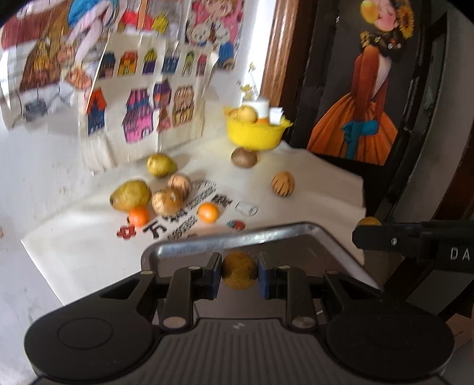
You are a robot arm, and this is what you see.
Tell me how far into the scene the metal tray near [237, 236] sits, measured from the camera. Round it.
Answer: 33 cm.
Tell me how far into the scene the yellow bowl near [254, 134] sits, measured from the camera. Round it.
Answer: 59 cm.
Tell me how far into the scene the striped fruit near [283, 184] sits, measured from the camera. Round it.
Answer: 44 cm.
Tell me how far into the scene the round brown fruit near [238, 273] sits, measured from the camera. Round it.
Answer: 13 cm.
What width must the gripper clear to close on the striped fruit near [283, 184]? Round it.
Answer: 5 cm.
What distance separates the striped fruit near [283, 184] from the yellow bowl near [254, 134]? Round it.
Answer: 22 cm.
